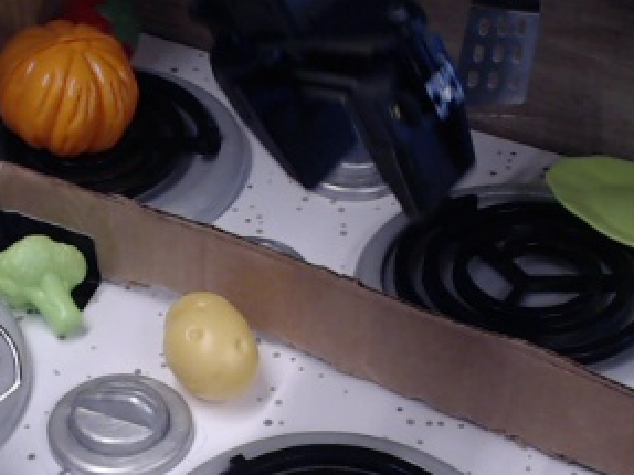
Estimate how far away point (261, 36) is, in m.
0.378
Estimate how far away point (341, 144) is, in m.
0.440
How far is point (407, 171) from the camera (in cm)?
37.6
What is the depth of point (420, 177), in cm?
37.9
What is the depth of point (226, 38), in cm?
41.6
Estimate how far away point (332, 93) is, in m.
0.392
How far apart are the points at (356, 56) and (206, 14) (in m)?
0.055
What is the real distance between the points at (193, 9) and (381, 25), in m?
0.089
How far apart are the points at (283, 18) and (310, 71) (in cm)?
2.7
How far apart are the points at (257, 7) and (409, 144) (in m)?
0.057
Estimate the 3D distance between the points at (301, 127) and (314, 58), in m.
0.037
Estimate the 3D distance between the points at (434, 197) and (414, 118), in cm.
3.2
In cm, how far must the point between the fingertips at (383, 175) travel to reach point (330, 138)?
2.7
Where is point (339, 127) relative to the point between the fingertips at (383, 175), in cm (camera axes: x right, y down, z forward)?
-1.3, -1.9, 1.7
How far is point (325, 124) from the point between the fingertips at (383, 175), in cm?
2.9
